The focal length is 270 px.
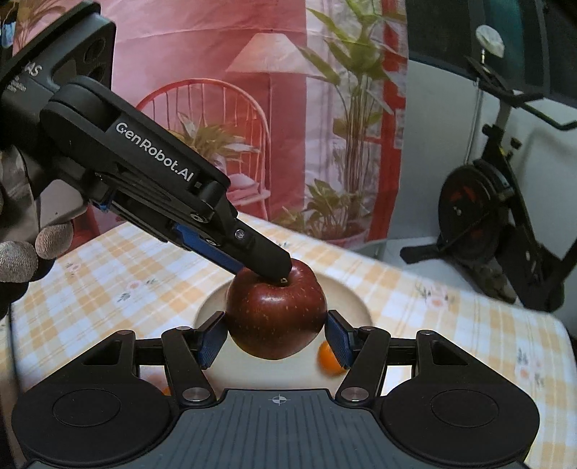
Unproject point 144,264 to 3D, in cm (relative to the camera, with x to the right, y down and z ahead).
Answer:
(-22.1, 2.1, 41.5)

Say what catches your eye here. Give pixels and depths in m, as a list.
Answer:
- red apple (275,318): 0.122 m
- plate (355,306): 0.302 m
- red printed curtain (288,108): 0.674 m

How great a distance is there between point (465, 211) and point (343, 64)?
85.6 centimetres

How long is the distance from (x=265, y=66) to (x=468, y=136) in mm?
1213

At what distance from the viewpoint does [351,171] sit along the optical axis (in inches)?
32.82

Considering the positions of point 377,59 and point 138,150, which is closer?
point 138,150

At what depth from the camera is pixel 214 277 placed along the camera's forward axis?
388 millimetres

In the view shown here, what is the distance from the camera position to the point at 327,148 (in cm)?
77.4

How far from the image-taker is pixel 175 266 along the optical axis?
41.2cm

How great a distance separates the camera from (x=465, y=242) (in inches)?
41.35

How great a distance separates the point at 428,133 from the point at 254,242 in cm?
137.3

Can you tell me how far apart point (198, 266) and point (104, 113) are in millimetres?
354

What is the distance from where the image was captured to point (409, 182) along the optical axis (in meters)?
1.226

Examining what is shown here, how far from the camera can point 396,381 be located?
0.231m

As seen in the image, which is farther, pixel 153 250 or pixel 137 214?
pixel 153 250

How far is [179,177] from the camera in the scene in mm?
88

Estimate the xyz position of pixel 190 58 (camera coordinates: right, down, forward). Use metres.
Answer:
(-0.215, -0.484, 0.519)

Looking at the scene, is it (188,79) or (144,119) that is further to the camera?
(188,79)
